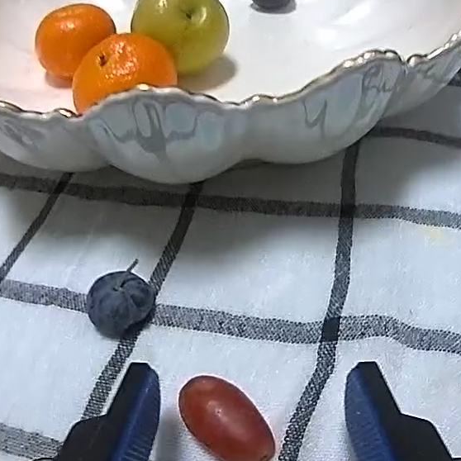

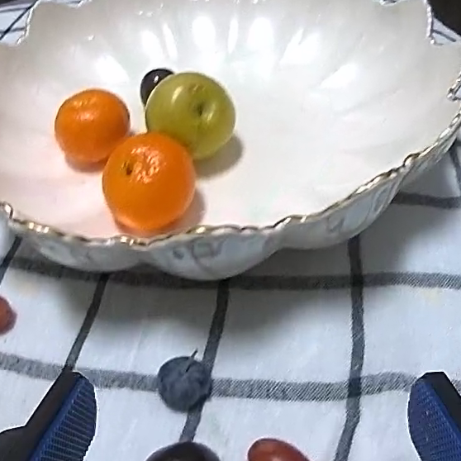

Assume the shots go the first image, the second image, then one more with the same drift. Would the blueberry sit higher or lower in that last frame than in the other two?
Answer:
Lower.
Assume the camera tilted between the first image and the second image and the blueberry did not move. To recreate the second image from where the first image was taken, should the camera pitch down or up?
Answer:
Up.
